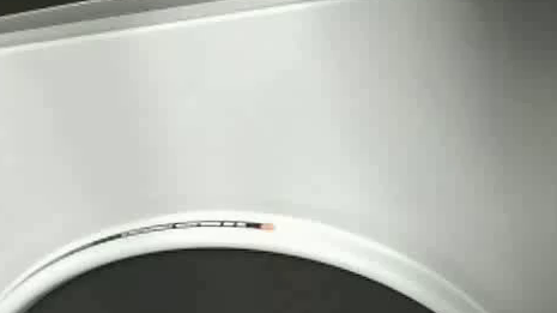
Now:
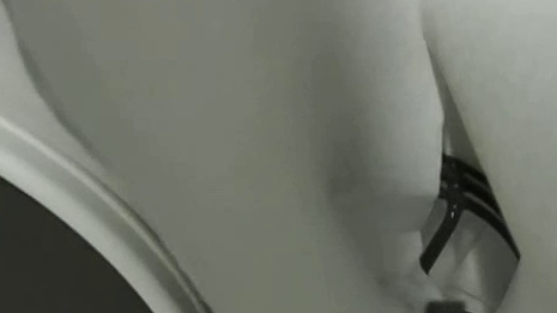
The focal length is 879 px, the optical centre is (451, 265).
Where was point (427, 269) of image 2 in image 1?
out of view
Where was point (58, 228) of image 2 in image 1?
out of view
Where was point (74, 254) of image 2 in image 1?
out of view
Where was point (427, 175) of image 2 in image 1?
out of view
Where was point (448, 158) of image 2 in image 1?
out of view
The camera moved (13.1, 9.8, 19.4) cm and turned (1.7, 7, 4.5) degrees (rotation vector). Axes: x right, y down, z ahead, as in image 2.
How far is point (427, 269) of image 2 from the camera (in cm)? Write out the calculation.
Match in image 1: out of view, so can't triangulate
Estimated depth ≈ 42.8 cm
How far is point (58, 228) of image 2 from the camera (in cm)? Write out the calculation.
Match in image 1: out of view, so can't triangulate
Estimated depth ≈ 39.9 cm
